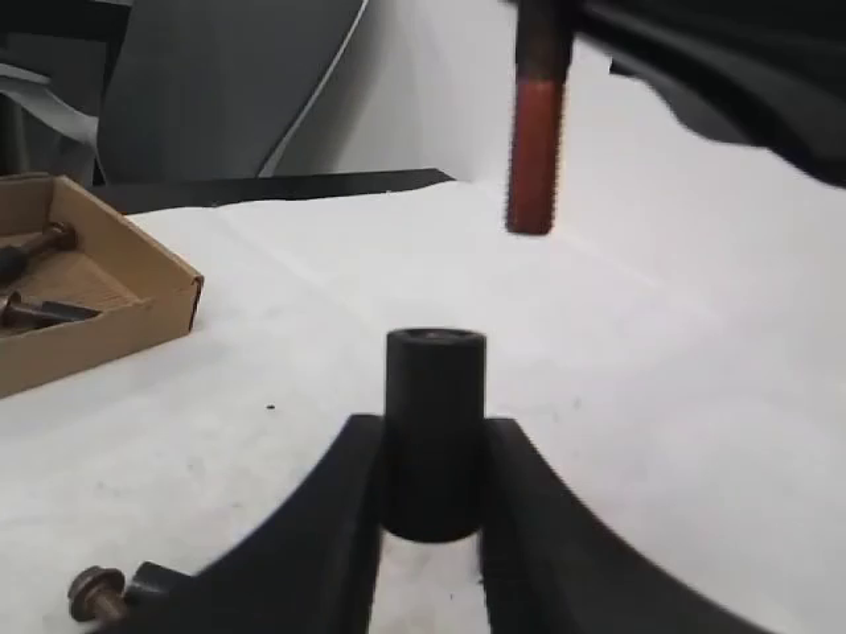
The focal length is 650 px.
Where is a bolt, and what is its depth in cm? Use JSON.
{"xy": [95, 591], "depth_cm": 23.7}
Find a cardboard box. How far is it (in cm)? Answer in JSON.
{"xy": [122, 274], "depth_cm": 42.7}
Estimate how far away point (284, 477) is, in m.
0.325
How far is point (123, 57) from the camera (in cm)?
106.7
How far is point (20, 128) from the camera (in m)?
1.706
